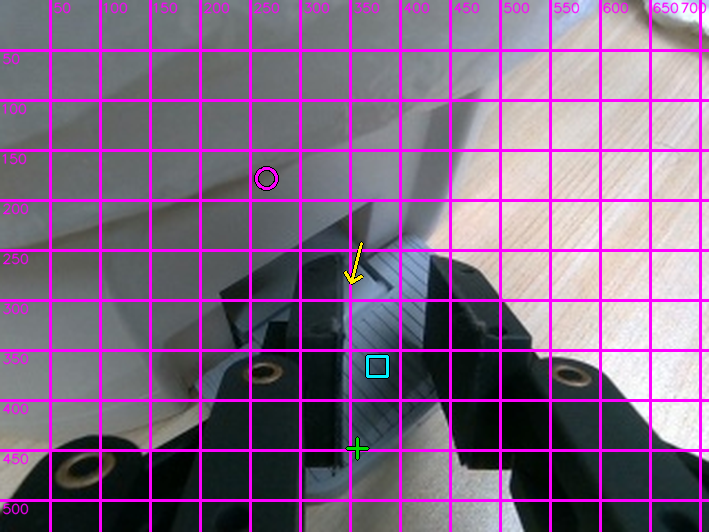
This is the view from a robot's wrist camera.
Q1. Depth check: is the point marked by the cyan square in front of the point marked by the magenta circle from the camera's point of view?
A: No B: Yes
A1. A

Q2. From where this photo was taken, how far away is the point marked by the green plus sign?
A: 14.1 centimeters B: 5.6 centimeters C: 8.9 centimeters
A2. C

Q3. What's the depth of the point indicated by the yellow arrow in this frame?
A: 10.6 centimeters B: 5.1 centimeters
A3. A

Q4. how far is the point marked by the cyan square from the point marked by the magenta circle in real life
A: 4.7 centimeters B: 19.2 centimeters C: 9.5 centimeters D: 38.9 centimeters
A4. A

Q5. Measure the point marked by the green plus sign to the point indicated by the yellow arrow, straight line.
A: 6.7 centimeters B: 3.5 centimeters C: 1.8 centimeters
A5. B

